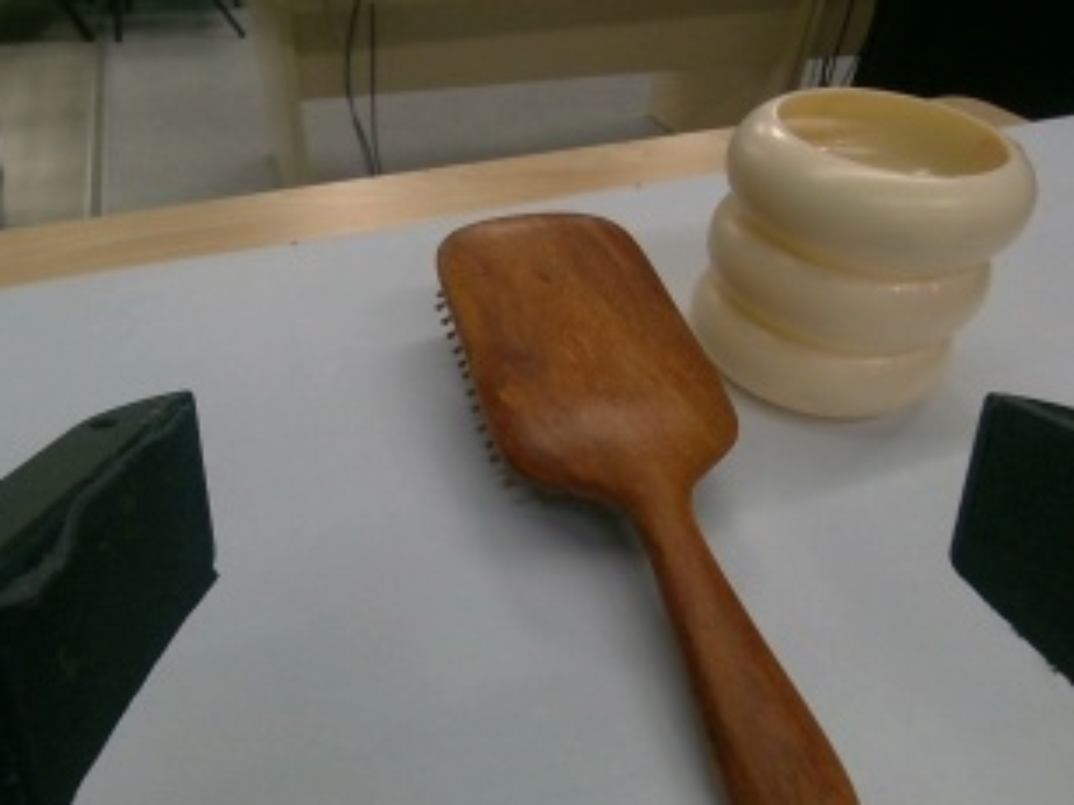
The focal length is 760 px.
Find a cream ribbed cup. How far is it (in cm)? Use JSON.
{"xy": [879, 201], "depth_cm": 23.8}
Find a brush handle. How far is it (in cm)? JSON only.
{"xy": [785, 782], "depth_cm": 18.0}
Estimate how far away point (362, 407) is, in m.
0.296
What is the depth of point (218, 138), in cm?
217.1
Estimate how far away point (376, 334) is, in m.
0.331
